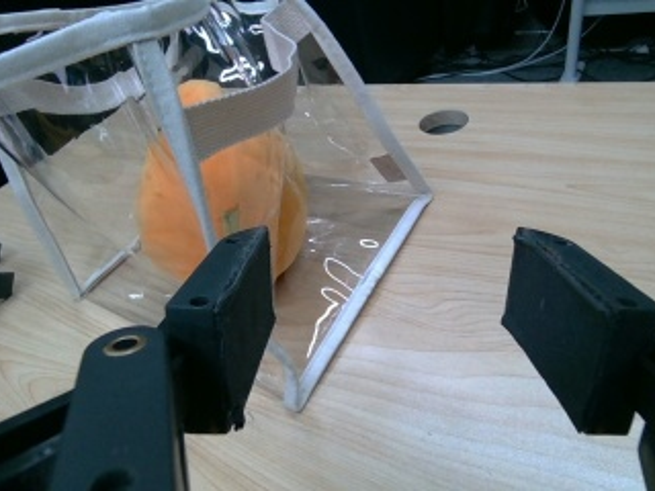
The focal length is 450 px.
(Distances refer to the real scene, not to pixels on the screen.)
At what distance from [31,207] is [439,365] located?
30.4 centimetres

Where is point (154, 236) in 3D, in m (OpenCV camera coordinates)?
(-0.106, -0.006, 0.283)

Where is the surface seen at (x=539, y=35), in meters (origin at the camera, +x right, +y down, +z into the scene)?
(0.884, -0.875, 1.790)

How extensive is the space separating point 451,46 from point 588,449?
2082 millimetres

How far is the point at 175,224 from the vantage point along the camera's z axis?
26.9 cm

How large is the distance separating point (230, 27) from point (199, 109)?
121 mm

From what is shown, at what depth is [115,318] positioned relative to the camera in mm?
358

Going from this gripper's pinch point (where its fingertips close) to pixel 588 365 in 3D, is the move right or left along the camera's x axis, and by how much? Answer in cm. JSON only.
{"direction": "right", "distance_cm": 2.8}

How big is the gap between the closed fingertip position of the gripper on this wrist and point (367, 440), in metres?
0.154

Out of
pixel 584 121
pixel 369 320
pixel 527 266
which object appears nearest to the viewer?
pixel 527 266

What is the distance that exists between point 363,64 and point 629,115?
1.273 meters

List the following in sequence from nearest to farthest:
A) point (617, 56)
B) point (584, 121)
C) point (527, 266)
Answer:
point (527, 266), point (584, 121), point (617, 56)

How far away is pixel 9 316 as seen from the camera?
39.8 cm

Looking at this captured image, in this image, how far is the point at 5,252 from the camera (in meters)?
0.486

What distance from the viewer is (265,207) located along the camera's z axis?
27.1 cm

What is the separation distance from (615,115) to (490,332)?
257mm

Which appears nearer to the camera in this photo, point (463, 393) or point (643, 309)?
point (643, 309)

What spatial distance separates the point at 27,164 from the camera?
12.40 inches

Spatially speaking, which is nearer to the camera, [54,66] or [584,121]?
[54,66]

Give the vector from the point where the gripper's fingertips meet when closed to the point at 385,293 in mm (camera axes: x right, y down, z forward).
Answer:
(24, 26, 188)

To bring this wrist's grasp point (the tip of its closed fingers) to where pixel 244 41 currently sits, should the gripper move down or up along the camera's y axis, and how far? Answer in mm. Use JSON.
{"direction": "up", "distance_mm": 133}

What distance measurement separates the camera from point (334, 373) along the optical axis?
0.875 ft

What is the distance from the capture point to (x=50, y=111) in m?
0.328

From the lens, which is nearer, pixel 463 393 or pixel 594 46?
pixel 463 393

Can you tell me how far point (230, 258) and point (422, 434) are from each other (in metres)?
0.180

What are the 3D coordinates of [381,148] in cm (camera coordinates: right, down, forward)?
(4.2, -7.4, 33.9)

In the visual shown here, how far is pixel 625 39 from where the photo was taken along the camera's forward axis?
168.2cm
